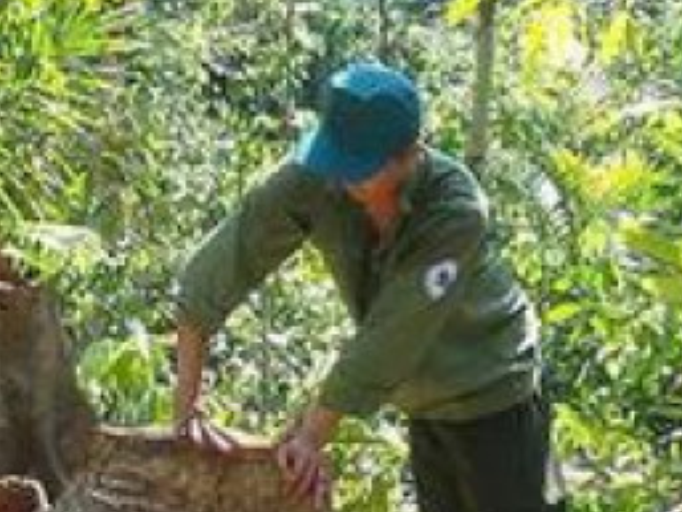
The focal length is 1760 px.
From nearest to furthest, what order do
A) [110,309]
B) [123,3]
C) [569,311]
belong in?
1. [569,311]
2. [110,309]
3. [123,3]

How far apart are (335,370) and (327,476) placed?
227 millimetres

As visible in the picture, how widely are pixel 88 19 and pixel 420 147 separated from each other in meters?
3.72

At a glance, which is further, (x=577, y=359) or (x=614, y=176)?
(x=577, y=359)

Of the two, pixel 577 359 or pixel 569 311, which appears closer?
pixel 569 311

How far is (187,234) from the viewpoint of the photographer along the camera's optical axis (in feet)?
29.1

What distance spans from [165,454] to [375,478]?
258cm

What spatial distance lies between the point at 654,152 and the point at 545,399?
4.42m

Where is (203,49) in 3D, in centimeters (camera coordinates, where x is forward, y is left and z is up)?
(1136, 90, 134)

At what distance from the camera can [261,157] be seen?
9609 mm

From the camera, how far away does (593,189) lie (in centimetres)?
693

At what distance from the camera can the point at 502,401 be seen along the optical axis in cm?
452

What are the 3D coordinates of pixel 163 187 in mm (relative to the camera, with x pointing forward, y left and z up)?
(8639, 877, 340)

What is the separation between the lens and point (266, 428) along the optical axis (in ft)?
24.9

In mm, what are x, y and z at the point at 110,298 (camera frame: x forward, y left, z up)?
(7764, 1024, -189)

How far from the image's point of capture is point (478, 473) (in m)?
4.61

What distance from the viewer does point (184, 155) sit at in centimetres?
1073

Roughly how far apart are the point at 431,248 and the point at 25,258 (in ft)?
11.8

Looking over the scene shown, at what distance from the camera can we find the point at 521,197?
408 inches

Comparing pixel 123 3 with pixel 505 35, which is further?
pixel 505 35

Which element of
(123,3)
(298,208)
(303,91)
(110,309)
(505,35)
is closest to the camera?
(298,208)

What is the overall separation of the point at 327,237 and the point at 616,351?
2.97m

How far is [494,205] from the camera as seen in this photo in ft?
34.9
